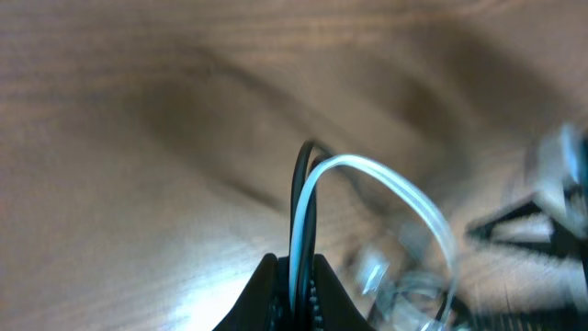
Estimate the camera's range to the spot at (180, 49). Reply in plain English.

The z-distance from the camera to the spot at (180, 49) is 24.8 cm.

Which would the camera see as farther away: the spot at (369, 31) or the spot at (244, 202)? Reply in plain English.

For the spot at (369, 31) versus the spot at (244, 202), the deeper object is the spot at (369, 31).

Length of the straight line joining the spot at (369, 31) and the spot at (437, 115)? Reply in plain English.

The distance from the spot at (369, 31) to the spot at (437, 115) is 11.3 cm.

